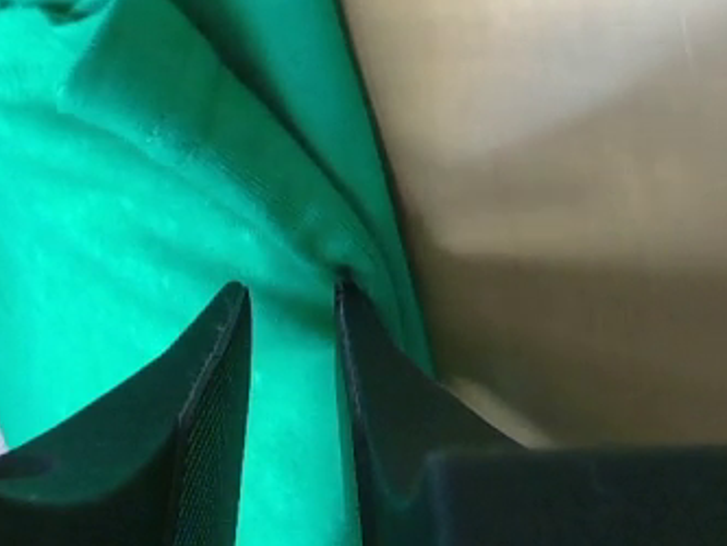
Estimate how far the point at <485, 256> lies from the point at <461, 60> in the physical scene.
The distance is about 30 millimeters.

Could you estimate how far the point at <461, 60> is from the camera?
Looks like 116 millimeters.

How far away from the viewer does the point at <330, 191> sit?
About 143 millimeters.

How far away from the viewer does the point at <551, 413> sit?
Depth: 134 millimeters.

